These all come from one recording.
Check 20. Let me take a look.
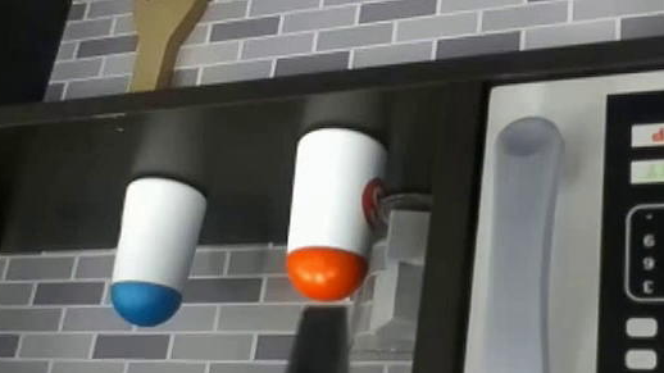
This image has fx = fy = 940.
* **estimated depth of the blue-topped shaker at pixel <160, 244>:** 38.9 cm.
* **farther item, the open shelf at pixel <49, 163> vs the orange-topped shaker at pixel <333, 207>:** The open shelf.
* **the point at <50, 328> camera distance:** 48.8 cm.
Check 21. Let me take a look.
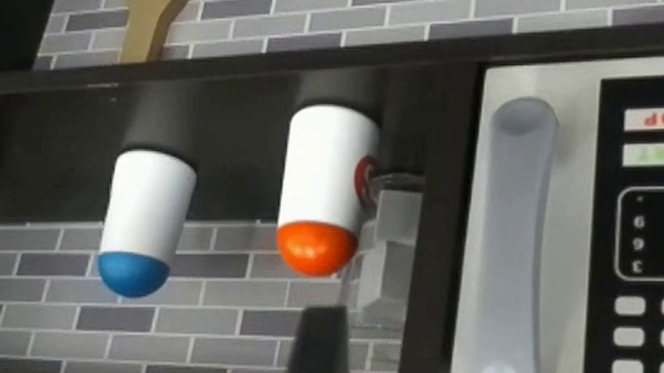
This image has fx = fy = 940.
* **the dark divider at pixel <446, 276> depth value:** 27.1 cm.
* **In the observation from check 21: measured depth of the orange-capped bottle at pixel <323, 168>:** 32.9 cm.
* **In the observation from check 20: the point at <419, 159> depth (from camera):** 34.5 cm.
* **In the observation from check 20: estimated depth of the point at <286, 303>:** 43.4 cm.
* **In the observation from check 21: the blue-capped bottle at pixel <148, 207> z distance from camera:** 39.2 cm.
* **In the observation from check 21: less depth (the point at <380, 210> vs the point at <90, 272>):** The point at <380, 210>.
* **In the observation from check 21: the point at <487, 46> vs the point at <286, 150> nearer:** The point at <487, 46>.
